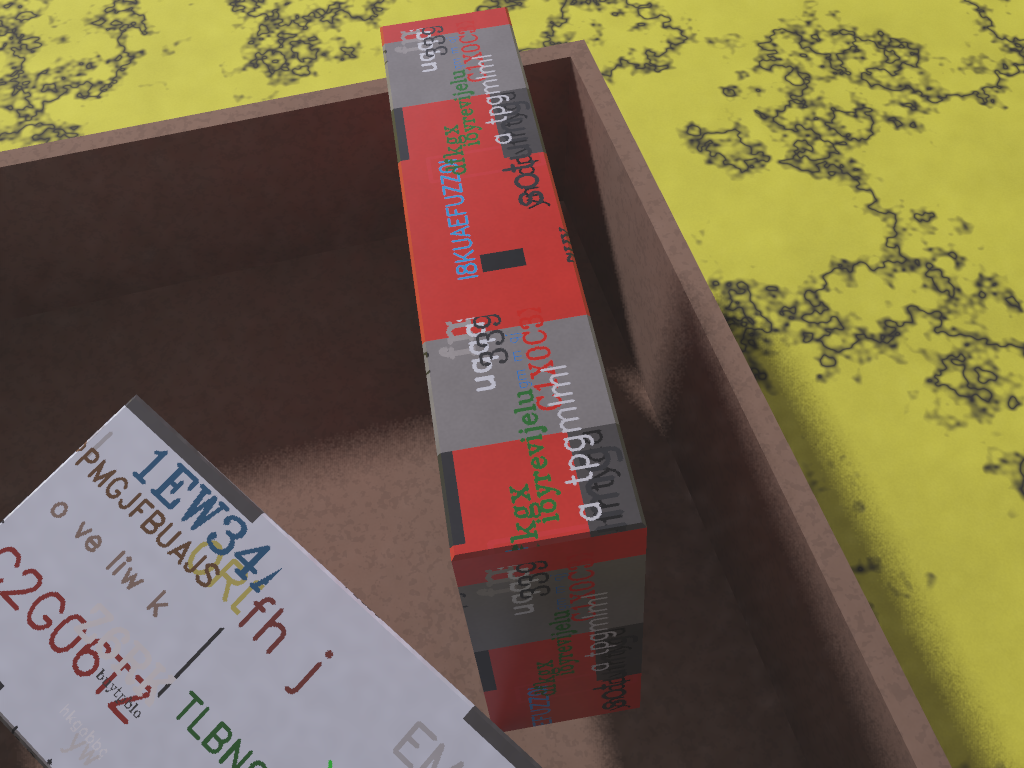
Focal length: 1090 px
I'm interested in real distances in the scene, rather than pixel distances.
The distance of pixel (41, 272) from pixel (371, 71) is about 17.7cm.
The distance of pixel (535, 97) from pixel (14, 653) is about 25.9cm.
The distance of the box at pixel (514, 384) from pixel (627, 224) is about 15.1cm.
The distance of pixel (540, 419) from pixel (442, 716) is about 6.2cm.
The distance between the lens and pixel (41, 272) is 39.4cm.
